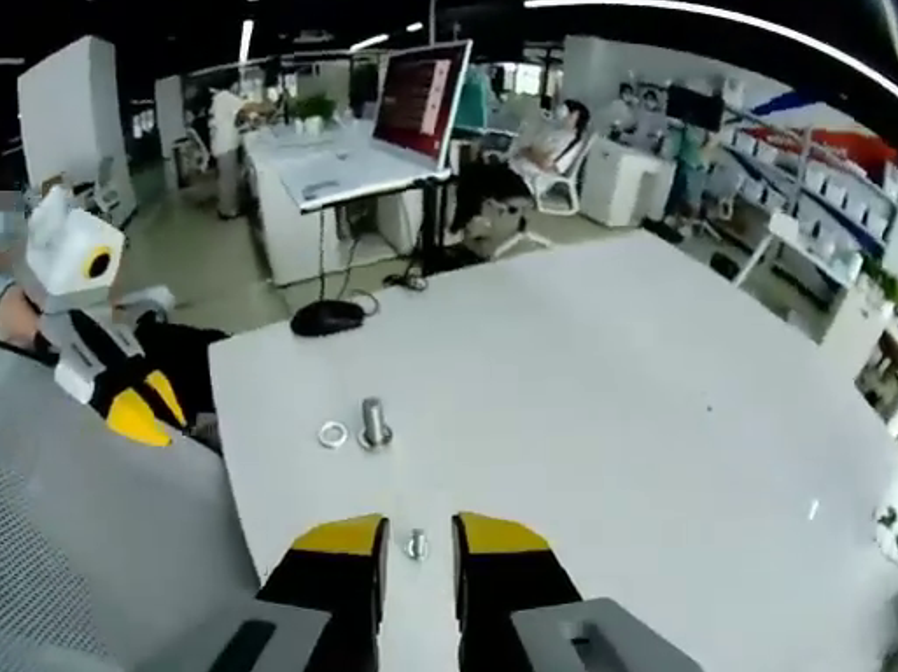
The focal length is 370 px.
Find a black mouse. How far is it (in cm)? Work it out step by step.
Pixel: (321, 317)
Endpoints: (290, 326), (362, 308)
Size in the image = √((362 − 290)² + (326 − 308)²) = 74 px
Actual size ≈ 11.1 cm
Depth = focal length × actual size ÷ size in the image = 370 × 11.1 ÷ 74 = 55.5 cm
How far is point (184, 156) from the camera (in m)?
3.784
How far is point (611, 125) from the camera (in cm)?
350.1
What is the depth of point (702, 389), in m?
0.444
